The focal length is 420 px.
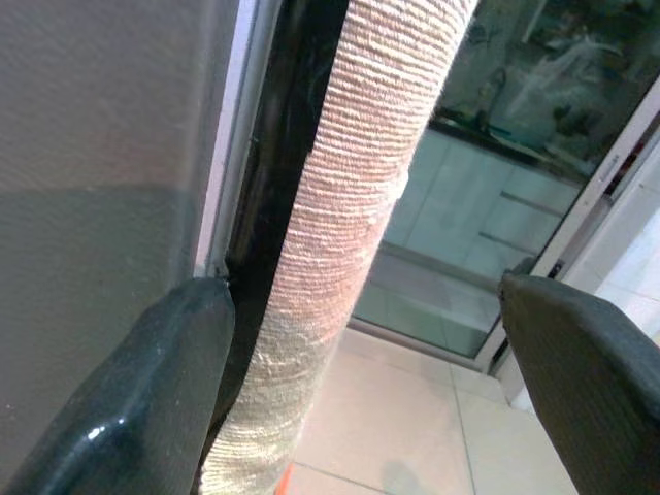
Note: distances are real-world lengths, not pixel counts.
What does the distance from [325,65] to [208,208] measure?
3.9 cm

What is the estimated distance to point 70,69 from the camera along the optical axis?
7.7 centimetres

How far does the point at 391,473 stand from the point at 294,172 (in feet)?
3.640

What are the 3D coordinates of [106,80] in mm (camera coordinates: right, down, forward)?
(-44, -33, 80)

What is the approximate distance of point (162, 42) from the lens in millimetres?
78

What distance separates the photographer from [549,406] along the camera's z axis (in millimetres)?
80

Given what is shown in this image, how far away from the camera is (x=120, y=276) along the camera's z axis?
10.4cm

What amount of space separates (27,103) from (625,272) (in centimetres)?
129.2

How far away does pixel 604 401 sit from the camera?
0.208 ft

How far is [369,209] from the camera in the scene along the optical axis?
0.106 m

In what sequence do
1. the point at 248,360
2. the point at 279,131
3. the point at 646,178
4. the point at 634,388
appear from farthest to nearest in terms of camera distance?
the point at 646,178, the point at 248,360, the point at 279,131, the point at 634,388

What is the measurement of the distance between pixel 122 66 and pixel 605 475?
11.0 cm

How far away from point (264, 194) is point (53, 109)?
4.5 cm

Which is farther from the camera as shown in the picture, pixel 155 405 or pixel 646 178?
pixel 646 178

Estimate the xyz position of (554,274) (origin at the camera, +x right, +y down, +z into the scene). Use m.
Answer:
(0.640, 0.067, 1.210)

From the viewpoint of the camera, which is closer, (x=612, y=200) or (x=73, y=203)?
(x=73, y=203)

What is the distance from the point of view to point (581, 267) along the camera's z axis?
1.156m

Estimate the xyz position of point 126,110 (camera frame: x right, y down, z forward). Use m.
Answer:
(-0.042, -0.029, 0.084)

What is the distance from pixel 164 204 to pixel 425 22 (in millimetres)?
71

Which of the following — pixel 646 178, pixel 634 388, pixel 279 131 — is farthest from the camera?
pixel 646 178

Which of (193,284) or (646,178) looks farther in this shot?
(646,178)

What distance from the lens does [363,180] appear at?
3.81 inches

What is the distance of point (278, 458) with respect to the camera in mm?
148
